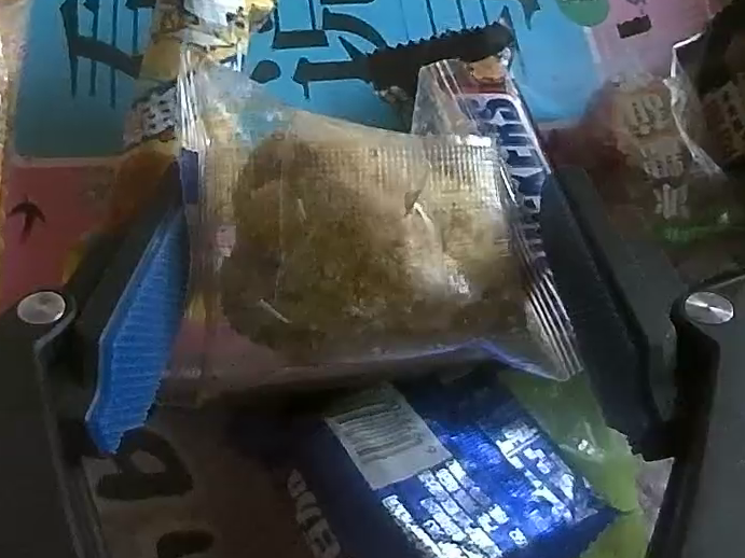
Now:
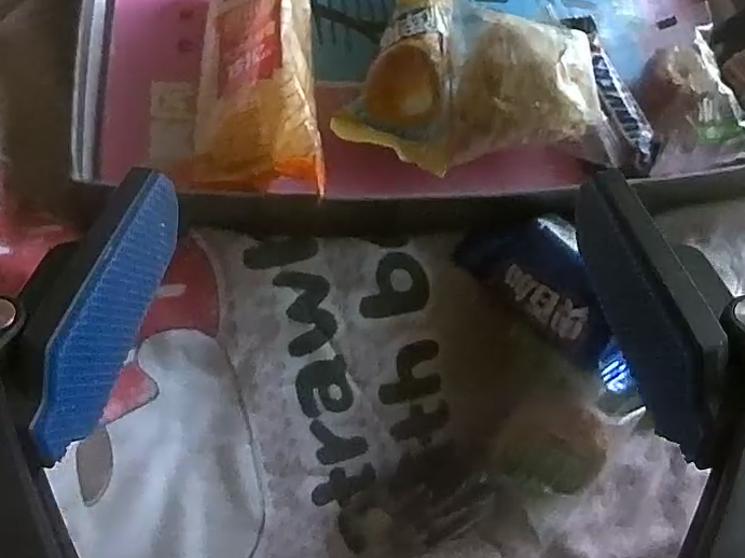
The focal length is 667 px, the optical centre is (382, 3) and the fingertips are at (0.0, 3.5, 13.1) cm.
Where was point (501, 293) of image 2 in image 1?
[286, 498]
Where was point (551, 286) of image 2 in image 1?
[334, 524]
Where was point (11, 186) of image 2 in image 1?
out of view
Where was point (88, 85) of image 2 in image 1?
out of view
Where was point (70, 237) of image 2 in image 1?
out of view
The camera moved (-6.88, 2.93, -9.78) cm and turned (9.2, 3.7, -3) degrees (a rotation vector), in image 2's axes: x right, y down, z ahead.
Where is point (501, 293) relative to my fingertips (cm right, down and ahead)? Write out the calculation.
In image 1: (286, 498)
Lens distortion: too large to triangulate
Depth ~ 18.9 cm
Right of the camera ~ 3.7 cm
Down from the camera ~ 8.9 cm
Offset = (right, down, depth) - fingertips = (3.7, 8.9, 18.9) - (0.0, 3.5, 13.1) = (3.7, 5.4, 5.8) cm
Is that point where the fingertips would close? no
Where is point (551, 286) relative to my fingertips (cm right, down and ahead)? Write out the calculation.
In image 1: (334, 524)
Lens distortion: too large to triangulate
Depth ~ 17.6 cm
Right of the camera ~ 4.9 cm
Down from the camera ~ 8.2 cm
Offset = (right, down, depth) - fingertips = (4.9, 8.2, 17.6) - (0.0, 3.5, 13.1) = (4.9, 4.7, 4.5) cm
Is that point where the fingertips would close? no
